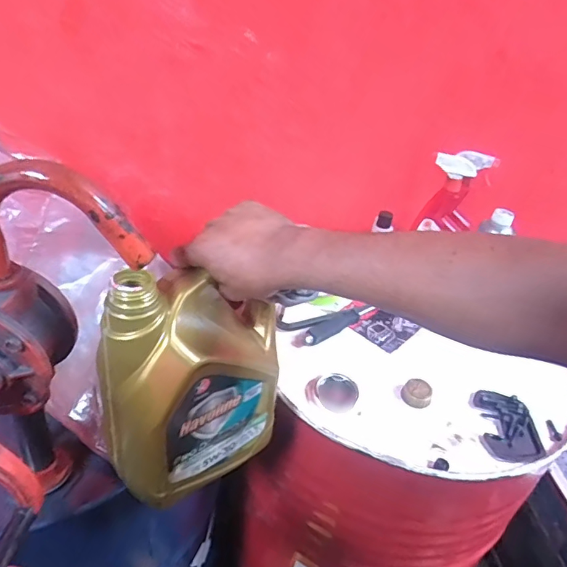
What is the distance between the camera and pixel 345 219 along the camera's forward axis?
3.665 feet

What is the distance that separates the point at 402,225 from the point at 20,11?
798mm

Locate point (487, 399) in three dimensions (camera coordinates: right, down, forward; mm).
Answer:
(308, 175, 738)

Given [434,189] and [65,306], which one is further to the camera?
[434,189]

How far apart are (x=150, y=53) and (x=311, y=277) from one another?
627 millimetres

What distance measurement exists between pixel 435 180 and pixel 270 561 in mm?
853

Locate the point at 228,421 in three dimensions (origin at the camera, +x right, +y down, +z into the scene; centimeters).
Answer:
(-6.1, 15.2, 54.0)

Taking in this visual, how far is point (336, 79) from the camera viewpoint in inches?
34.90

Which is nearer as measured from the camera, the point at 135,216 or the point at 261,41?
the point at 261,41

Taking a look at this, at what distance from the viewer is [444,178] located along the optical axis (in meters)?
0.91

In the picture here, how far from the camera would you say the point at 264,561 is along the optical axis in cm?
104.0

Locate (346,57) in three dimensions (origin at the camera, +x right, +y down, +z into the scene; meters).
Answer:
(0.115, -0.410, 0.886)

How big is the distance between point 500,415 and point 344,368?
0.24 metres

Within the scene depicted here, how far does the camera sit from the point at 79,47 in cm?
78.8

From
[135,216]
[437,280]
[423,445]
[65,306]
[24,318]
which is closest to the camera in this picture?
[437,280]

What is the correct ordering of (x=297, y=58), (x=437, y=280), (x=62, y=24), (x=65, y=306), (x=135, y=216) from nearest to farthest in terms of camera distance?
1. (x=437, y=280)
2. (x=65, y=306)
3. (x=62, y=24)
4. (x=297, y=58)
5. (x=135, y=216)

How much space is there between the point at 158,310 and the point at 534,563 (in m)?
1.03

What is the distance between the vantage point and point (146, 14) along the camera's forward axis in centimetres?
79.2

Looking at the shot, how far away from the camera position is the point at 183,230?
3.379 feet

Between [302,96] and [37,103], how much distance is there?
0.46 metres

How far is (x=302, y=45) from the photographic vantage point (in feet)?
2.79

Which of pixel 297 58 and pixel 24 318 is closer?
pixel 24 318

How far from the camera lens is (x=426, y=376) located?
0.77m
